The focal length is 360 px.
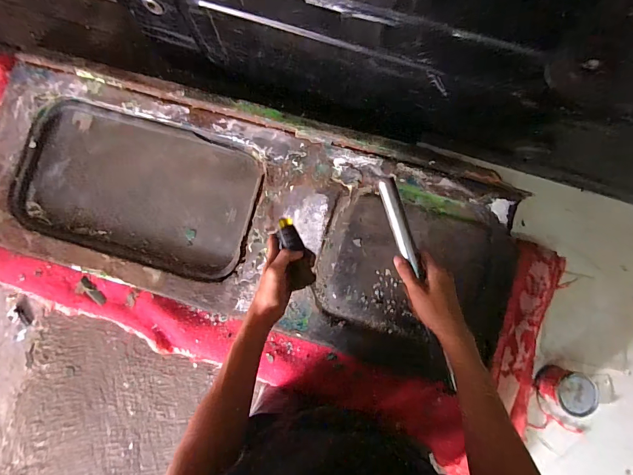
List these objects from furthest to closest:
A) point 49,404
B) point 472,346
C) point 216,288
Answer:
point 49,404 > point 216,288 > point 472,346

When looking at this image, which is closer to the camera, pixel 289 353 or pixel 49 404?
pixel 289 353

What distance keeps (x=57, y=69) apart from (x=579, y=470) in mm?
1217

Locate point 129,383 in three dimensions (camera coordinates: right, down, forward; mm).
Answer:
(-690, 536, 1321)

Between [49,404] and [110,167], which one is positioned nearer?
[110,167]

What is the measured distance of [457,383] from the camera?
477mm

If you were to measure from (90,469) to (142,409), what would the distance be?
27.3cm

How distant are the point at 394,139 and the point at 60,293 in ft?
2.358

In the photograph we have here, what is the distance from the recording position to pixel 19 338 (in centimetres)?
143.0

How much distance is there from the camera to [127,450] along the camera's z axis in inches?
51.46

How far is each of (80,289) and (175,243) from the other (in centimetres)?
23.2

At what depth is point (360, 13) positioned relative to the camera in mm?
450

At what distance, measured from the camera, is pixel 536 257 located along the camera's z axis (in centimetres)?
66.7

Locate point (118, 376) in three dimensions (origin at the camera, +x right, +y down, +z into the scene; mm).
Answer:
(-736, 514, 1326)

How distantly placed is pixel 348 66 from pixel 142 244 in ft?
1.582

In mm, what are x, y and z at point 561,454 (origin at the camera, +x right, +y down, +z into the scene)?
(448, 398, 682)

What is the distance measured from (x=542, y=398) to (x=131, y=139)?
92.4 cm

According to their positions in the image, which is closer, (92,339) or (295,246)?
(295,246)

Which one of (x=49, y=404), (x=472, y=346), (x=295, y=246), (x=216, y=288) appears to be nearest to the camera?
(x=472, y=346)

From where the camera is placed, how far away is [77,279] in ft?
2.356

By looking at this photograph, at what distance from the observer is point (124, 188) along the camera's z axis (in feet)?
2.258

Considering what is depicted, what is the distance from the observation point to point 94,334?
4.441ft

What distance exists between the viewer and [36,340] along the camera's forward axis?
1344 mm
